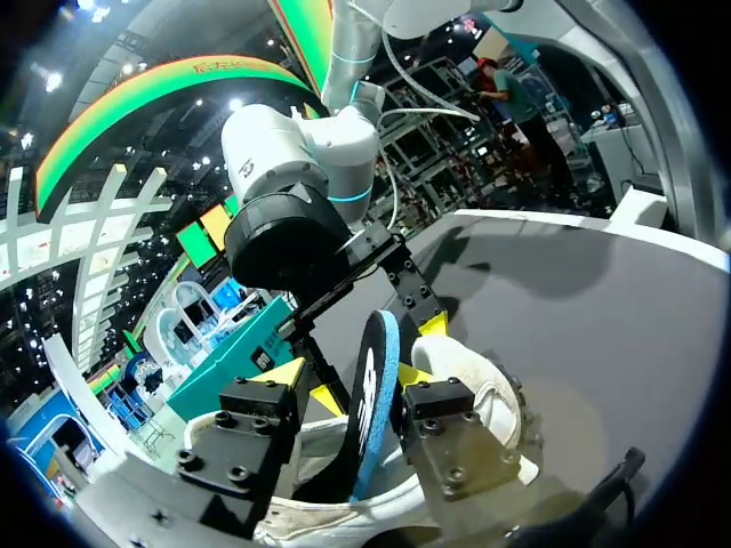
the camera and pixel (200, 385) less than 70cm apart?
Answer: Yes.
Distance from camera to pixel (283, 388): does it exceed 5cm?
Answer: Yes.
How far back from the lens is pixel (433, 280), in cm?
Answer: 46.0
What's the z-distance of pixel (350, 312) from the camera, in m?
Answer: 0.625
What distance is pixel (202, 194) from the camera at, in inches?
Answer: 231.2
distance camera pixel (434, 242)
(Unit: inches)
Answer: 26.5
